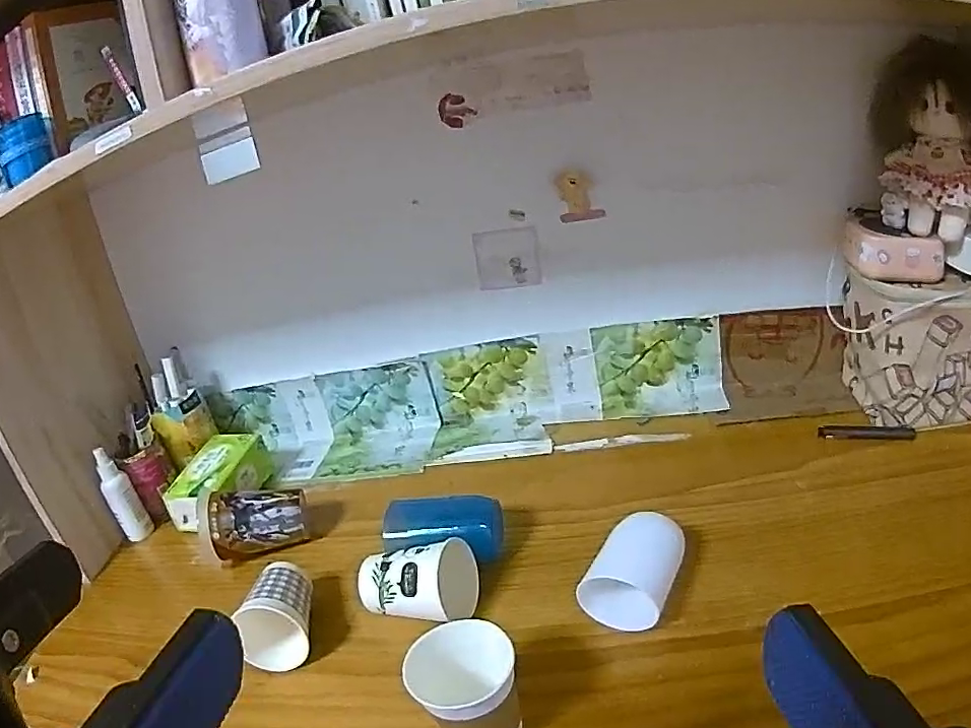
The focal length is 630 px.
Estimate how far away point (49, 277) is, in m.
0.62
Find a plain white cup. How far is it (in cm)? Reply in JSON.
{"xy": [628, 582], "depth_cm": 44.0}
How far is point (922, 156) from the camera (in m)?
0.50
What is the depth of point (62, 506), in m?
0.63
